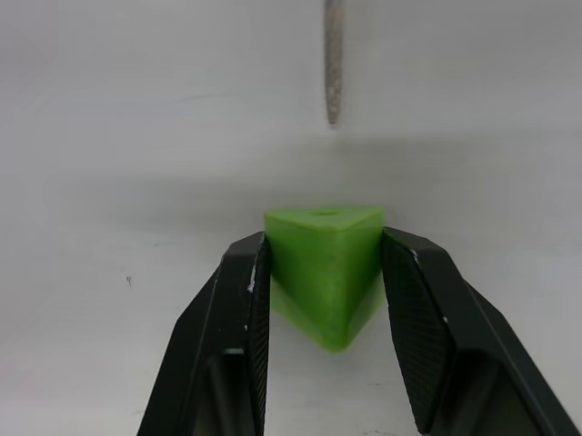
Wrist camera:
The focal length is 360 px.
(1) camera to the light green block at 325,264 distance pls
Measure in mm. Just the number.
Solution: 79
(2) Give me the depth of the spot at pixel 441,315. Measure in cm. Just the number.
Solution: 6.0
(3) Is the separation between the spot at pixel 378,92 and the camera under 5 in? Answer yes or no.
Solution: yes
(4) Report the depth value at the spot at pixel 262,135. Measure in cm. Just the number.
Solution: 9.8
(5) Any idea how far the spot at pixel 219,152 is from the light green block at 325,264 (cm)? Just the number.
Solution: 4.5
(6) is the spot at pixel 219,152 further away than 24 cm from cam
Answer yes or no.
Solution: no
